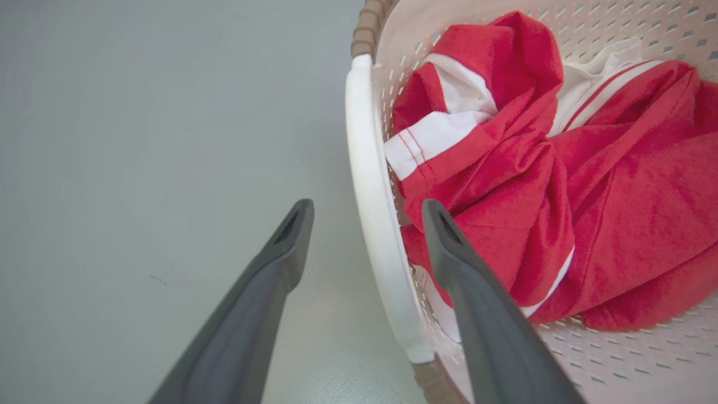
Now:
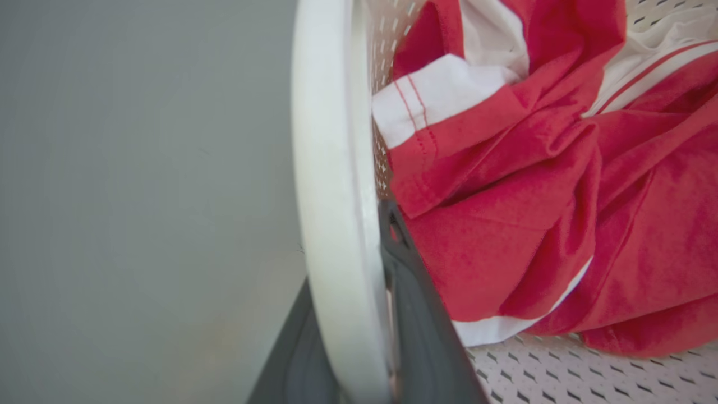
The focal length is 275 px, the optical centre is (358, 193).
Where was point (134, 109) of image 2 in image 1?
[179, 168]
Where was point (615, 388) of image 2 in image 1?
[611, 356]
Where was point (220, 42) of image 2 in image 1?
[248, 108]
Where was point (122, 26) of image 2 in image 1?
[164, 102]
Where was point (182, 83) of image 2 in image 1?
[218, 144]
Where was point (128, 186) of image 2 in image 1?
[176, 234]
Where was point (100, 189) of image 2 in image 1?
[152, 239]
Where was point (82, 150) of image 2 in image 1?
[135, 207]
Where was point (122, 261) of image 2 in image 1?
[174, 300]
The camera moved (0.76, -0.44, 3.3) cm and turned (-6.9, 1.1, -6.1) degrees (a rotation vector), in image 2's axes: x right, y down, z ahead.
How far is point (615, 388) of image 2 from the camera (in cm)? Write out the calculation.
In image 1: (611, 356)
Lens distortion: too large to triangulate
Depth ~ 10.9 cm
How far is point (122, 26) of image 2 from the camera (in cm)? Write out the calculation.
In image 1: (164, 102)
Lens distortion: too large to triangulate
Depth ~ 19.2 cm
